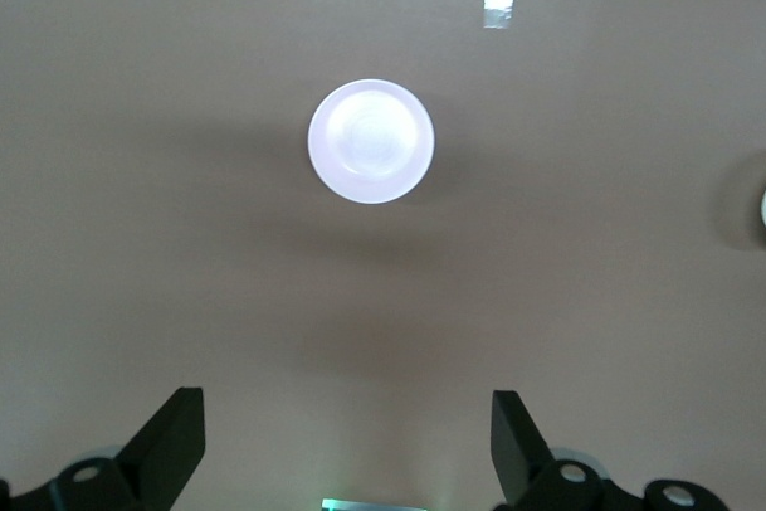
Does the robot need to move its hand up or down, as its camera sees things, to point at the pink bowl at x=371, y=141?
Aiming the end effector at the pink bowl at x=371, y=141 requires, in the camera image, a move up.

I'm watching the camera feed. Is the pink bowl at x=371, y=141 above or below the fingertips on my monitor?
In the photo, the pink bowl at x=371, y=141 is above the fingertips.

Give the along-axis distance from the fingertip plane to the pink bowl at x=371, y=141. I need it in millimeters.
The remaining forward travel before the fingers are even with the pink bowl at x=371, y=141 is 359mm.

